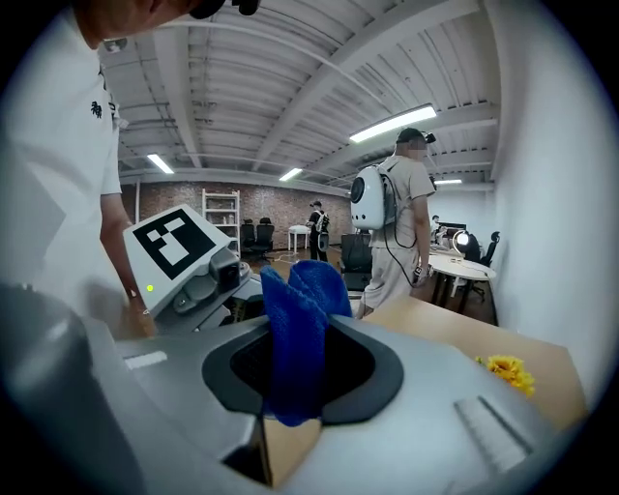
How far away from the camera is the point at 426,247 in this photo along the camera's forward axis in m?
0.754

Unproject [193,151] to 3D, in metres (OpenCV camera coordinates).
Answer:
(-2.226, -1.775, 2.102)

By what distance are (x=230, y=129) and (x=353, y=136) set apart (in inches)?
85.04

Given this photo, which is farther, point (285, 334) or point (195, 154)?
point (195, 154)

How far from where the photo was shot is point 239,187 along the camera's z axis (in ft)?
13.096

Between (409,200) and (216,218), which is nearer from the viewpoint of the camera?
(409,200)

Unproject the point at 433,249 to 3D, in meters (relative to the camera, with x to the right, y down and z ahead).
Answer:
(2.169, 0.121, 2.087)

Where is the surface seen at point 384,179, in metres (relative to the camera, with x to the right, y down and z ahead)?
(0.490, -0.415, 0.845)

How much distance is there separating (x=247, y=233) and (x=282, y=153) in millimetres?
2294

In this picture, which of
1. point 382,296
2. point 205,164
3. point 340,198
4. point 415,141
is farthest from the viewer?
point 340,198

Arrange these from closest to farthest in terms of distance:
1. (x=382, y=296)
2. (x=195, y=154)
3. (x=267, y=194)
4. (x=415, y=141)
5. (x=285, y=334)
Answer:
(x=285, y=334)
(x=415, y=141)
(x=382, y=296)
(x=195, y=154)
(x=267, y=194)

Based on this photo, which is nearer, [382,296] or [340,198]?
[382,296]

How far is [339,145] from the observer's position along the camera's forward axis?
2821 millimetres

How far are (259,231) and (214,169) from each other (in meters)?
2.082

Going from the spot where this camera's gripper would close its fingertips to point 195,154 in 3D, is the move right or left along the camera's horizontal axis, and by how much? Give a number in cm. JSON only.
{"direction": "left", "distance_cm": 223.1}

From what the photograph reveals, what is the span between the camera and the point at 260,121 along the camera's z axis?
194.5cm

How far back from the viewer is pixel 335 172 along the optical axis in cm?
440.4

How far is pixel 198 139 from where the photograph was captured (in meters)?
2.083

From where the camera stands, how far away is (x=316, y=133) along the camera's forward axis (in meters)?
2.420

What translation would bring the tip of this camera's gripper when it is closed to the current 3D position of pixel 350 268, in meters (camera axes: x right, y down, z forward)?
(0.505, 0.251, 1.596)

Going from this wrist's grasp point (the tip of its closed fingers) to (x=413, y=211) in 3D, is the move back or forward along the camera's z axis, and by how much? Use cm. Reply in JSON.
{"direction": "forward", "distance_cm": 67.0}

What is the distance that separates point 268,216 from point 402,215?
429.0 centimetres

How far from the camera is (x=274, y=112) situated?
1.749 metres

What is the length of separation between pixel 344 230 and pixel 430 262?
15.588ft

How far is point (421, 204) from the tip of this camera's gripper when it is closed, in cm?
94.1

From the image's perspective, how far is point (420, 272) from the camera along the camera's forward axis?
0.776 m

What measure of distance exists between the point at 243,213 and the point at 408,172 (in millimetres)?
4319
